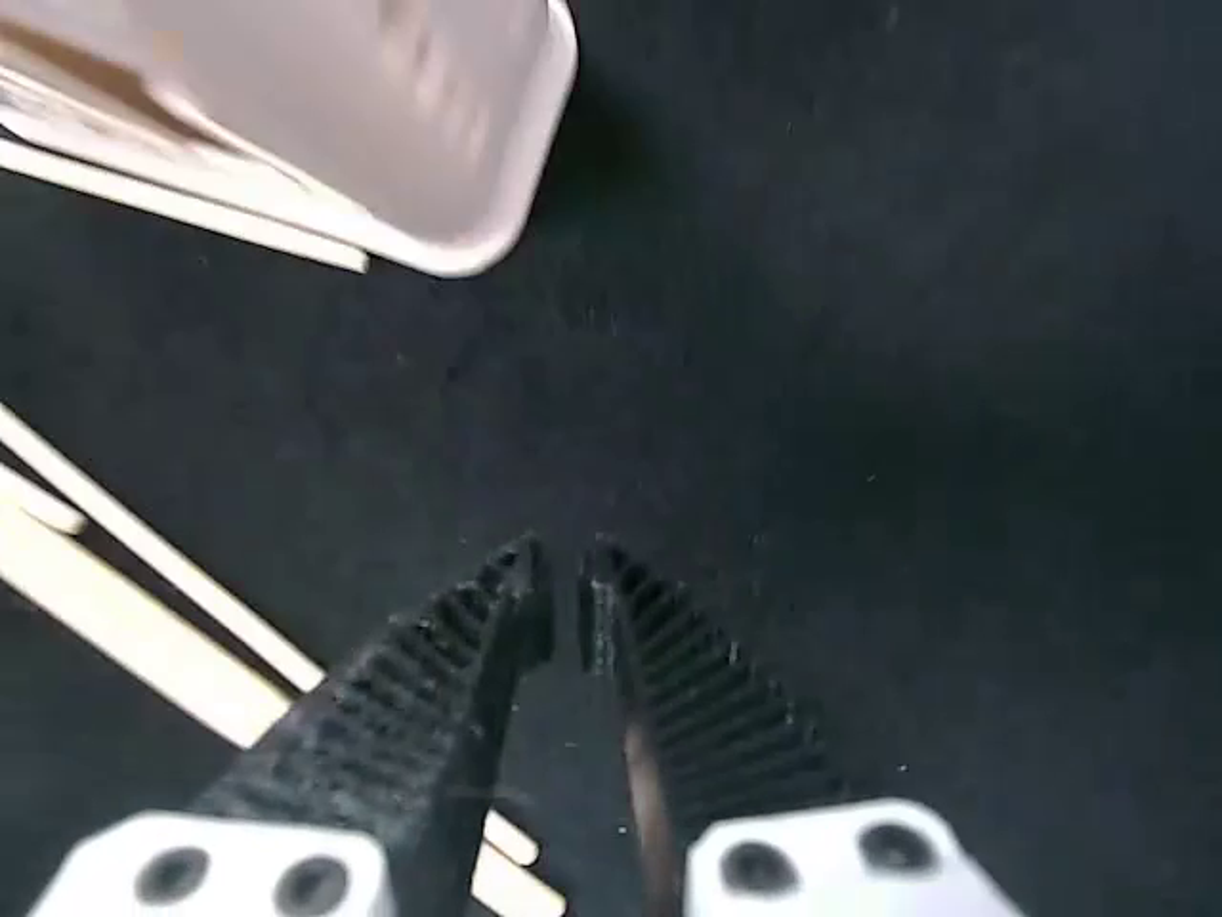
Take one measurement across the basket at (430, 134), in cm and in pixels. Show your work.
True size ≈ 13.5 cm
Edges: (18, 139), (552, 139)
Size in pixels = 552 - 18 = 534 px
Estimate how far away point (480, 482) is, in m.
0.21
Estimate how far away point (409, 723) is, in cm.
9.6
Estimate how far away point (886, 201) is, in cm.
20.3
